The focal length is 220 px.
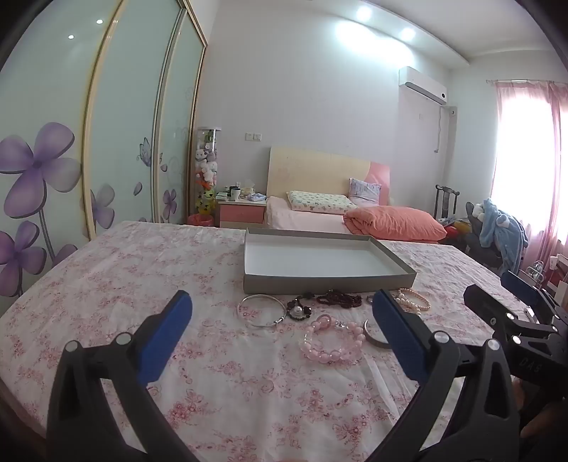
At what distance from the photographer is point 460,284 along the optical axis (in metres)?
0.395

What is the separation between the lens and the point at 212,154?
6.641 ft

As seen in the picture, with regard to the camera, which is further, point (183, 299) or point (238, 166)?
point (238, 166)

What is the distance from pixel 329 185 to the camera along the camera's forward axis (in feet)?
7.877

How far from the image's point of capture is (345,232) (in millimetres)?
1617

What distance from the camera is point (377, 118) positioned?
89.23 inches

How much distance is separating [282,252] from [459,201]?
310.7cm

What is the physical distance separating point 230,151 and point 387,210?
1698 mm

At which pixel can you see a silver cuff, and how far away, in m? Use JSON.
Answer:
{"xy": [375, 336], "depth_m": 0.255}

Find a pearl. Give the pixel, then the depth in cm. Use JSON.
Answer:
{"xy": [299, 309], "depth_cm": 29.1}

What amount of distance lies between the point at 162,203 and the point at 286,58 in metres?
2.058

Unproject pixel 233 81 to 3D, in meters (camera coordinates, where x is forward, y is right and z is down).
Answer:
(1.950, -0.548, -1.653)

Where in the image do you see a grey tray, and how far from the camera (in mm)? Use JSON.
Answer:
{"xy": [327, 281], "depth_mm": 332}

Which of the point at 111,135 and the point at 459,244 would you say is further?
the point at 459,244

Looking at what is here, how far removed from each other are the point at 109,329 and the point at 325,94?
2.662 meters

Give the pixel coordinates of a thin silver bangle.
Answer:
[262, 311]

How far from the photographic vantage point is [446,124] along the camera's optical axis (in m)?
2.346

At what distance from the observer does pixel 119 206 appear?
98.5 cm

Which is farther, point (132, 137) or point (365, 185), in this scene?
point (365, 185)

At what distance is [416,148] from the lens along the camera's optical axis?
2.451 meters

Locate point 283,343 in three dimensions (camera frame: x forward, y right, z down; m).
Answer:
(0.237, 0.001, 0.133)

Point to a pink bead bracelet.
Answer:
(332, 343)
